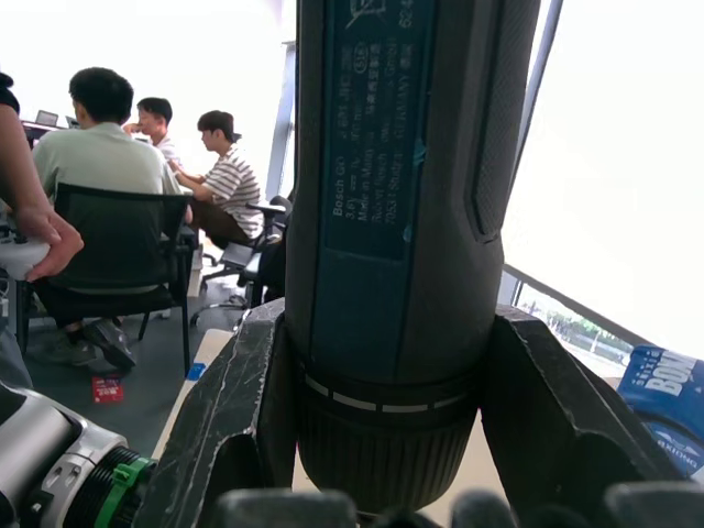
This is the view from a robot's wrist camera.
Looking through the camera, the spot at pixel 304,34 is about 0.061 m away.
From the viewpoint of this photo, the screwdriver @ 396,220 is 0.063 m away.
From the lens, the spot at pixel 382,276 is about 0.065 m away.
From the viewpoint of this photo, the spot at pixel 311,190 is 0.066 m away.
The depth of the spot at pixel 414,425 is 0.075 m.
